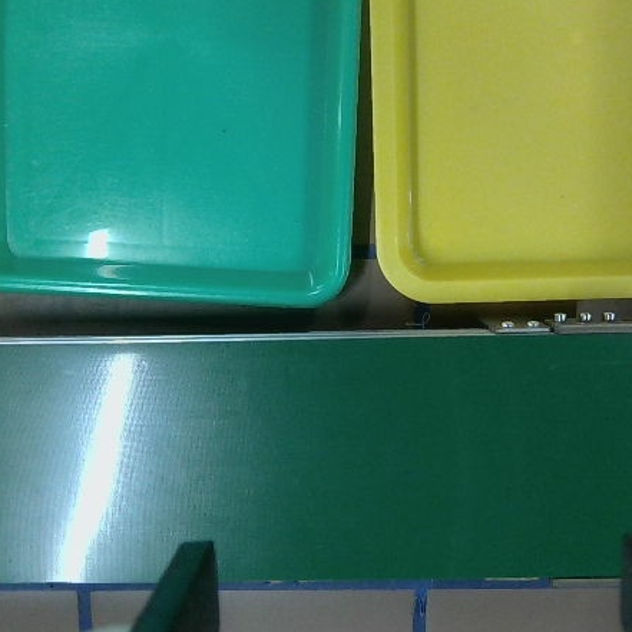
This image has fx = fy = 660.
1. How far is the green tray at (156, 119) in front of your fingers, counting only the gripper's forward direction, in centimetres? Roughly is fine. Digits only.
29
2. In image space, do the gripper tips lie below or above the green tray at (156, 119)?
below
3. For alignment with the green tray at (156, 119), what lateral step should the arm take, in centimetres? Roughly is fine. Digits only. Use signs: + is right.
-15
